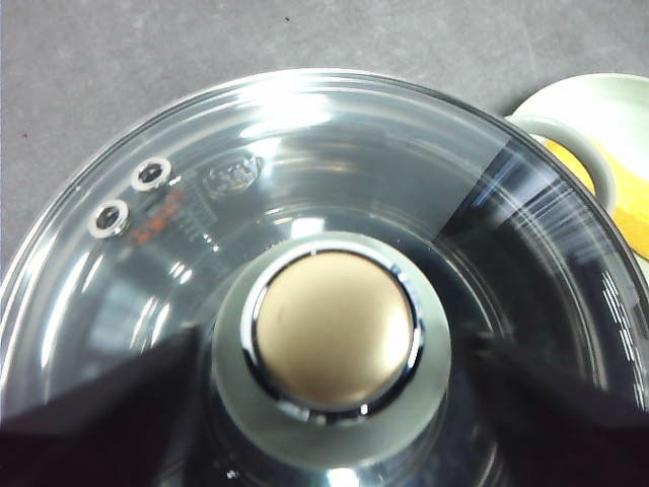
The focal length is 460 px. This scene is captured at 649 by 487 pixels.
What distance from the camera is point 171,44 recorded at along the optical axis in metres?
0.38

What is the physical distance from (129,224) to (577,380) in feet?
0.53

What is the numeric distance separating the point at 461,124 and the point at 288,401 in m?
0.14

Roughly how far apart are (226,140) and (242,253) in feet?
0.16

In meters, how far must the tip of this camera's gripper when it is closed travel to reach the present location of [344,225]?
0.08

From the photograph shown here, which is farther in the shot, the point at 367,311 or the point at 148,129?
the point at 148,129

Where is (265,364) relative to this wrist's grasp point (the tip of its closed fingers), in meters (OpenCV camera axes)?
(-0.016, 0.002, -0.023)

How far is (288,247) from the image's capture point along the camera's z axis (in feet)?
0.41

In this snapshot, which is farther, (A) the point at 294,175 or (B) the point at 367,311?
(A) the point at 294,175

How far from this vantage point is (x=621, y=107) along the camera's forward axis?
35.5cm

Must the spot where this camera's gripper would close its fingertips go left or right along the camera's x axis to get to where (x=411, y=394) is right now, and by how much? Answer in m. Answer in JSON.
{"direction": "right", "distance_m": 0.020}

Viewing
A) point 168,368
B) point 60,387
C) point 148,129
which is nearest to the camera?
point 168,368

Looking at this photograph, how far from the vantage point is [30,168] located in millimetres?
339

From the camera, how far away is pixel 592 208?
0.577 ft

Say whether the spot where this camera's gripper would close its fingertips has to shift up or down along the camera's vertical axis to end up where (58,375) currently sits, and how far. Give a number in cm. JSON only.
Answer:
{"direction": "down", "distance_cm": 2.1}

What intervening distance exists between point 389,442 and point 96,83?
0.36 m

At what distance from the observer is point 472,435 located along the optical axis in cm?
15.4

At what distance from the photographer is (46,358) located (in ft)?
0.55

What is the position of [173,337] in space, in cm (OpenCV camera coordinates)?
(-4.1, 2.4, 12.0)

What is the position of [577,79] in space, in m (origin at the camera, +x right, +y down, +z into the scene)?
(0.187, -0.126, 0.354)

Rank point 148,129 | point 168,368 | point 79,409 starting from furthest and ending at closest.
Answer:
point 148,129, point 168,368, point 79,409

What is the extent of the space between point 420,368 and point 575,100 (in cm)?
32.3

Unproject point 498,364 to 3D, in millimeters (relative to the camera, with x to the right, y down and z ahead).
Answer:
(40, 29, 111)

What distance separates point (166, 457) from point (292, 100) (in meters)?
0.14

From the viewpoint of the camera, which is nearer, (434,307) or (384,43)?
(434,307)

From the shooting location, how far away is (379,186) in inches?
8.08

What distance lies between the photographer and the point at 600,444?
0.08m
